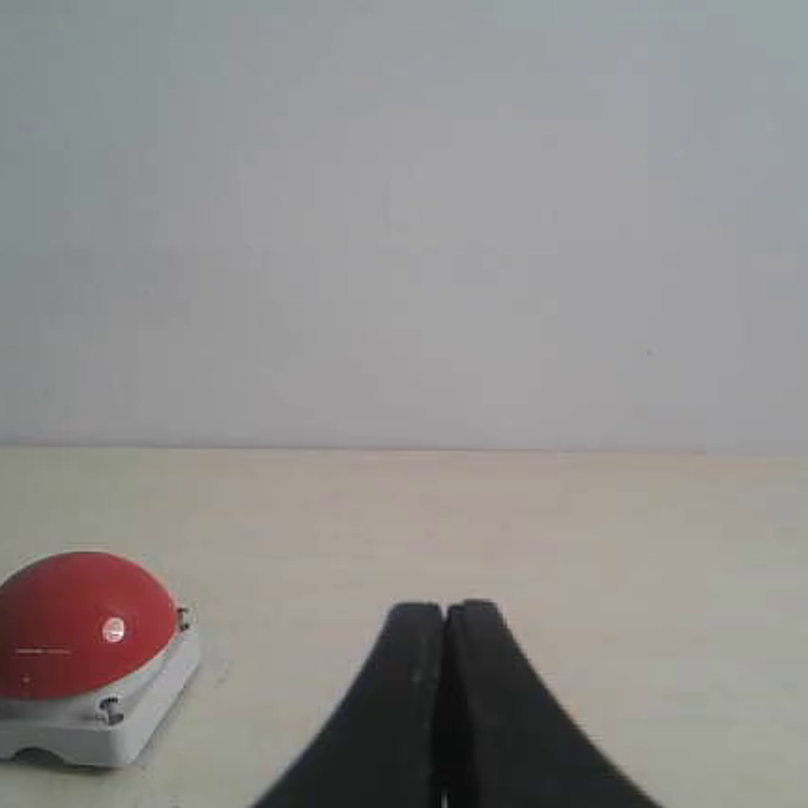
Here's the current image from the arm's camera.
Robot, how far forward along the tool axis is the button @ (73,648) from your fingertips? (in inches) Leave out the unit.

9.5

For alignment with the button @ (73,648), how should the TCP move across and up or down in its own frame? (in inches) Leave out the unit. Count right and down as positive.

(-6.1, 6.4)

